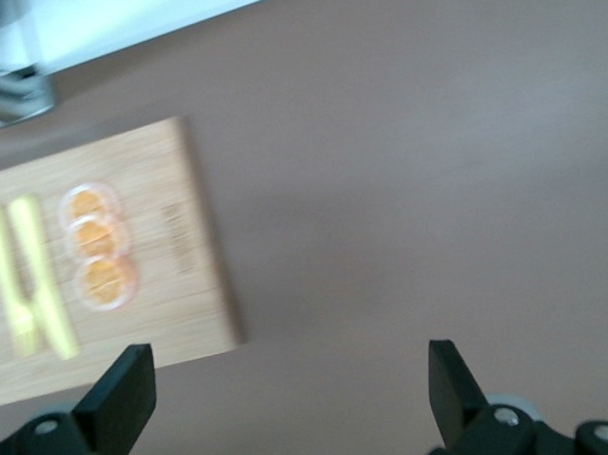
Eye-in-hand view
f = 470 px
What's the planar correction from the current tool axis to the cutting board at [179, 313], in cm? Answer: 12.9 cm to the left, then 10.7 cm down
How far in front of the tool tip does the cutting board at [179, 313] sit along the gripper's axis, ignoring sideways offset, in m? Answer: 0.289 m
